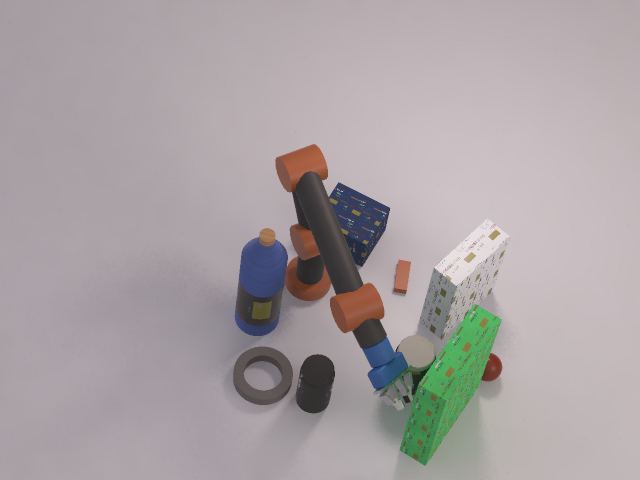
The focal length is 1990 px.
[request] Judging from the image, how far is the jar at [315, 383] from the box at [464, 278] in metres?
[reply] Roughly 0.35m.
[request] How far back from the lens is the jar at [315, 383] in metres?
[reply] Roughly 3.74m.
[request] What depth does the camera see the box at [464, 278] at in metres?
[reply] Roughly 3.78m.
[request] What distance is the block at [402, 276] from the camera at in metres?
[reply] Roughly 4.00m.
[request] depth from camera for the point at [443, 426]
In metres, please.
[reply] Roughly 3.73m.
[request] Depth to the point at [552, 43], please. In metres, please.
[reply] Roughly 4.36m.
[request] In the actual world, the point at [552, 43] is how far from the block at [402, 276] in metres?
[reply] Roughly 0.71m.
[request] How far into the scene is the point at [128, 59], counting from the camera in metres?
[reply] Roughly 4.24m.
